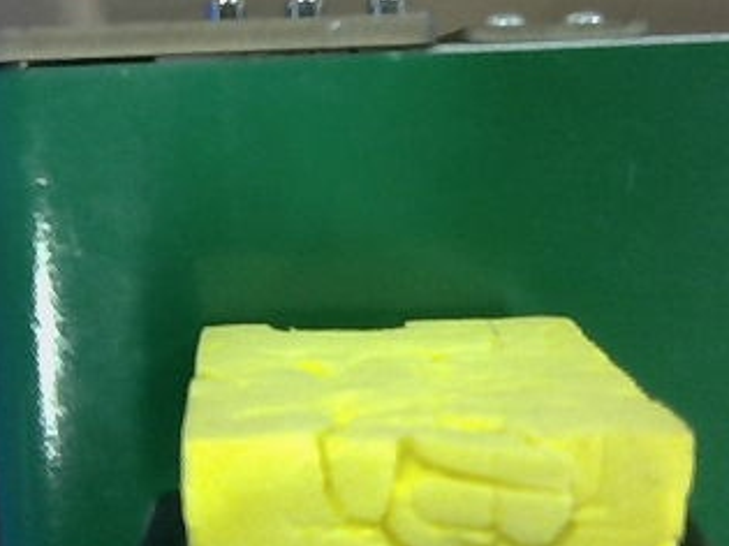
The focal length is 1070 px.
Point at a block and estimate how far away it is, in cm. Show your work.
Location: (436, 510)
Opposite edges: (183, 515), (686, 515)
Apparent span = 686 − 183 = 503 px
Physical span ≈ 5.8 cm
Distance = focal length × physical span ÷ apparent span = 1070 × 5.8 ÷ 503 = 12.3 cm
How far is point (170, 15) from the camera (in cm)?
24.3
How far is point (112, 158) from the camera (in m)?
0.17
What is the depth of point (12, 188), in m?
0.17
